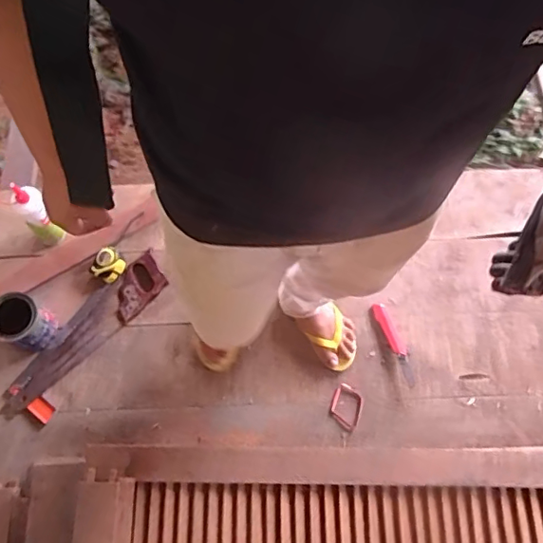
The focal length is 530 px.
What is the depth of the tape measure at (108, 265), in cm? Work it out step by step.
Endpoints: (116, 249), (94, 277)
True size ≈ 8.5 cm
Size in the image = √((116 - 94)² + (277 - 249)²) = 36 px
Depth = focal length × true size / size in the image = 530 × 8.5 / 36 = 125.1 cm
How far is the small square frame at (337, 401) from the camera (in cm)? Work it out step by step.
Endpoints: (351, 387), (340, 427)
True size ≈ 9.2 cm
Size in the image = √((351 - 340)² + (427 - 387)²) = 41 px
Depth = focal length × true size / size in the image = 530 × 9.2 / 41 = 118.9 cm
